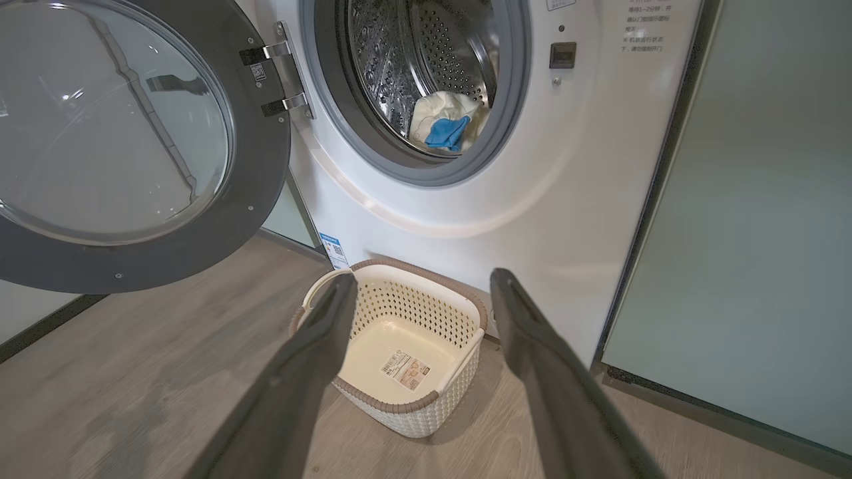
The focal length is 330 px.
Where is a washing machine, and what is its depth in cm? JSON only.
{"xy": [170, 97], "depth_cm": 40.1}
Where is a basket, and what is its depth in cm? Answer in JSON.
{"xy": [403, 378], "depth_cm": 56.6}
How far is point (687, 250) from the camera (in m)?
0.304
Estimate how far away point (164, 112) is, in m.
0.405
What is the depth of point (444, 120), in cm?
53.5
